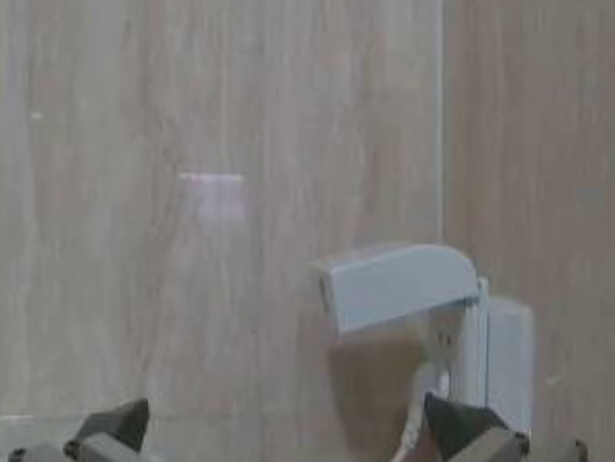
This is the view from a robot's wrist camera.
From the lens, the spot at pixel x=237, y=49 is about 20.1 in away.
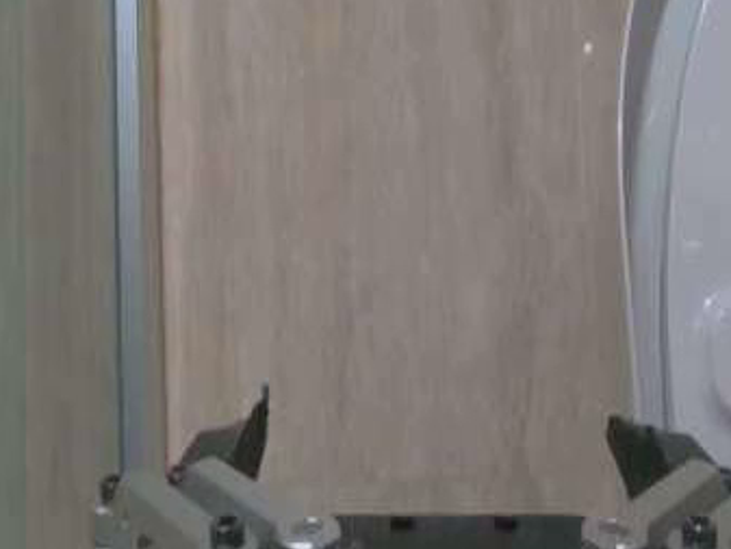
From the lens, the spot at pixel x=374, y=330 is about 26.1 in away.
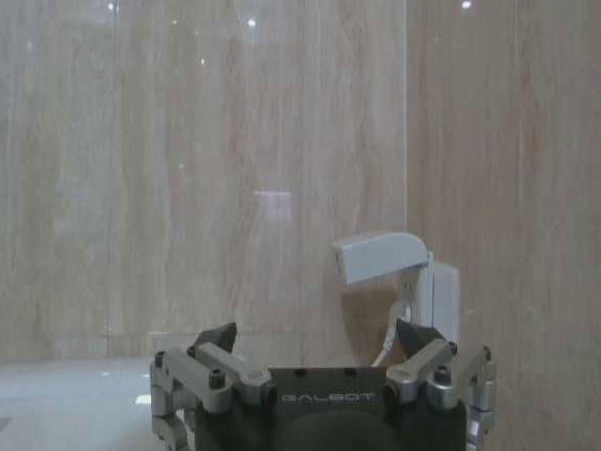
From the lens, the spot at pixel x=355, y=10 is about 21.5 in away.
